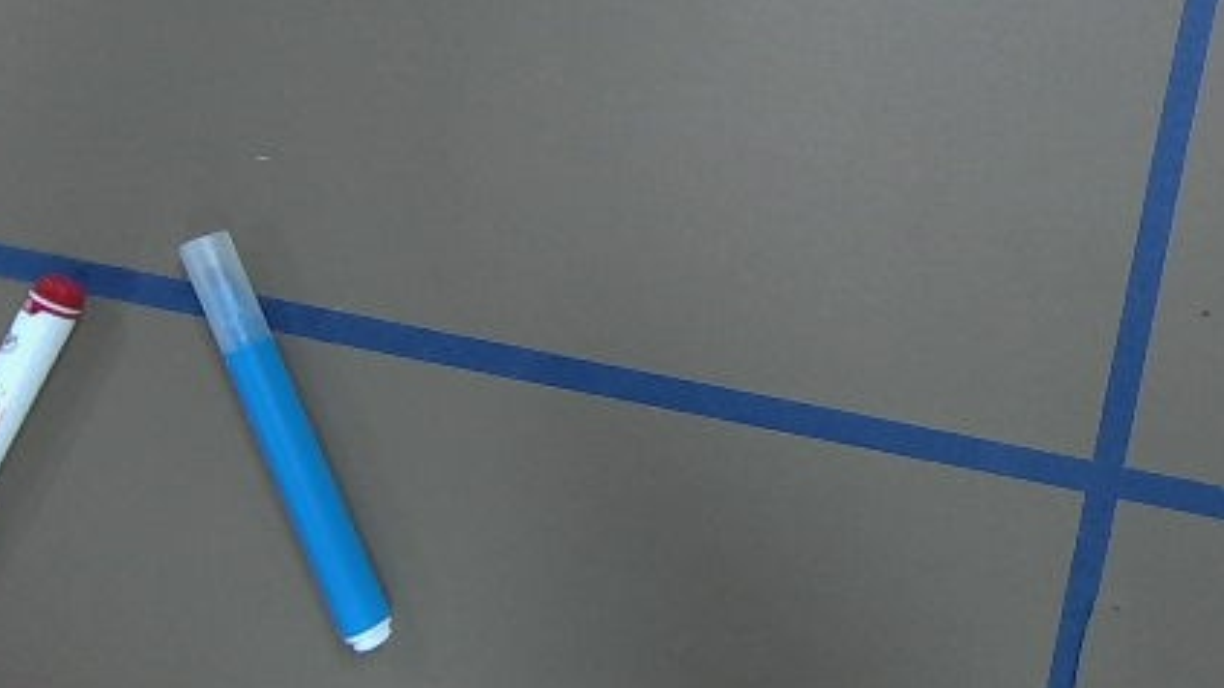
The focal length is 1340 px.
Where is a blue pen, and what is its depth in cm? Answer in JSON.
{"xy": [279, 422], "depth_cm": 40.1}
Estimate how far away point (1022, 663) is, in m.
0.417
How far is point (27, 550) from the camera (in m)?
0.411
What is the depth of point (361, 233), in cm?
41.5
